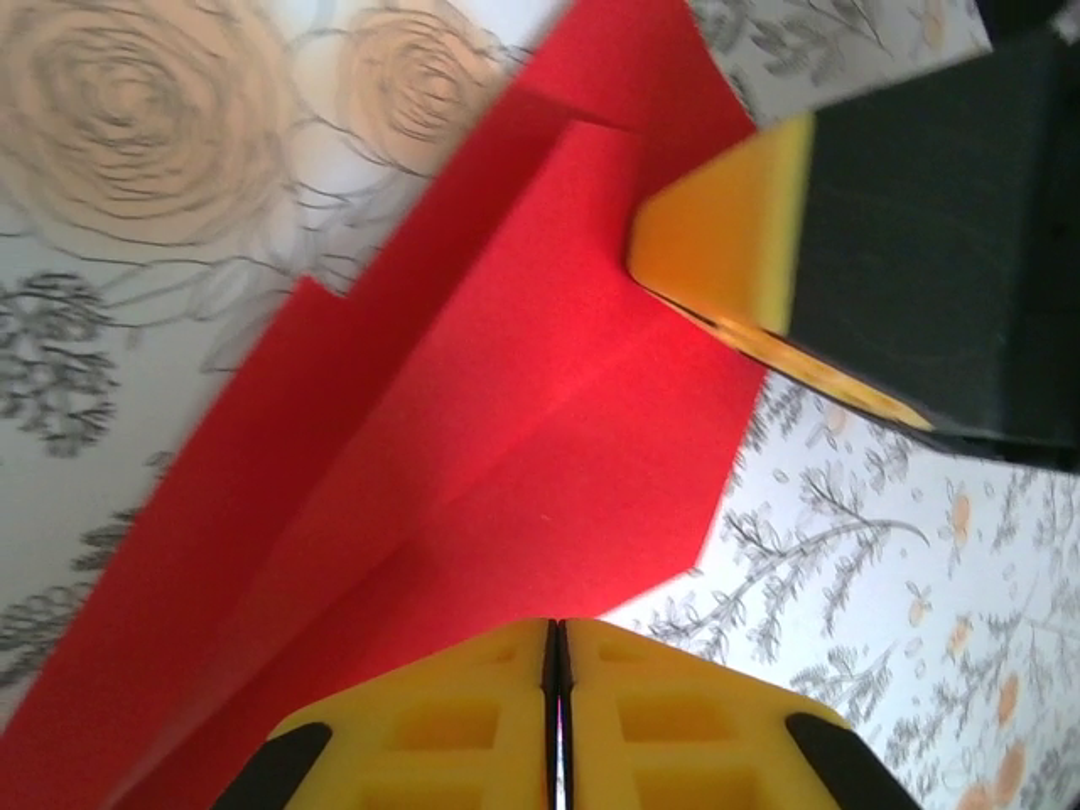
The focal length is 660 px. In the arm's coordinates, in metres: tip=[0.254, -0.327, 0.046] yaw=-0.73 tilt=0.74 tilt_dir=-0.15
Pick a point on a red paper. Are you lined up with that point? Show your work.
Red paper: pixel (490, 439)
Going straight down, the gripper lands at: (454, 588)
Error right in the image ≈ 0.006 m
Error up in the image ≈ 0.027 m
Image right, in the arm's axes = (cos(yaw), sin(yaw)) = (cos(-0.73), sin(-0.73)) = (0.745, -0.667)
Image up, in the arm's axes = (-sin(yaw), cos(yaw)) = (0.667, 0.745)
Move = error right × image right + error up × image up = 0.006 × (0.745, -0.667) + 0.027 × (0.667, 0.745) = (0.022, 0.016) m
New position = tip + move = (0.254, -0.327) + (0.022, 0.016) = (0.276, -0.311) m
Length of the move = √(0.022² + 0.016²) = 0.027 m
Lined up (within 0.02 m)? 0.027 ≥ 0.02, so no
